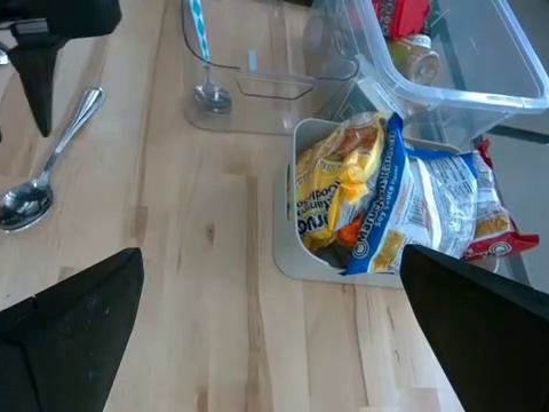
1. Along the approach direction, how far is the snack bag at pixel x=337, y=165 past the fingertips?
A: 7.6 centimetres
B: 20.6 centimetres
C: 12.5 centimetres
B
2. is the snack bag at pixel x=337, y=165 left of the jaws
A: No
B: Yes
A
